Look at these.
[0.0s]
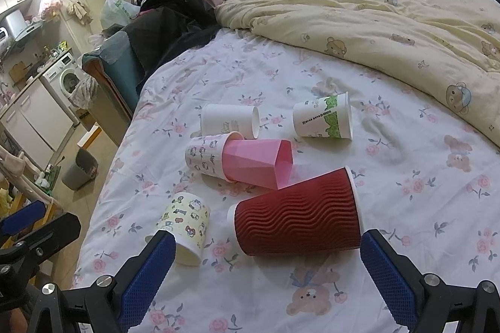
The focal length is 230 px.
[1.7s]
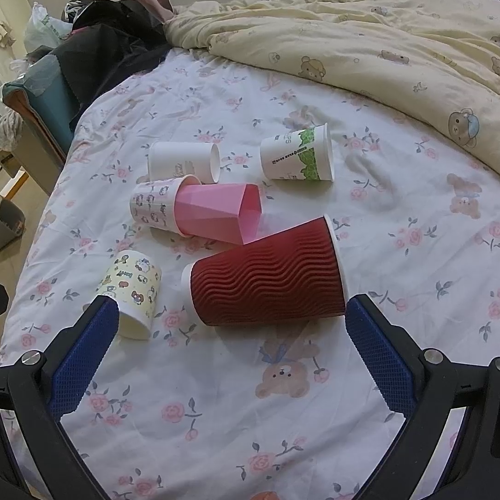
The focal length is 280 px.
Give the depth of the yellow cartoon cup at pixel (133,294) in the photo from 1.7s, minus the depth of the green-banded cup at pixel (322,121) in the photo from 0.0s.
-7.3 cm
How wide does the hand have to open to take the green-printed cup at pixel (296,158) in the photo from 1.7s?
5.8 cm
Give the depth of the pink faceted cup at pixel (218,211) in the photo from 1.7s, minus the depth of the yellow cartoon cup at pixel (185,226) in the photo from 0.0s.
3.9 cm
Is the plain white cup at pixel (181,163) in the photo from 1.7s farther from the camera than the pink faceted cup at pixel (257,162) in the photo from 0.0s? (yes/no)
yes
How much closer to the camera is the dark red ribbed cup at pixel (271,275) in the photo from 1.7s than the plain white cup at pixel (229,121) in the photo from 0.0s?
14.2 cm
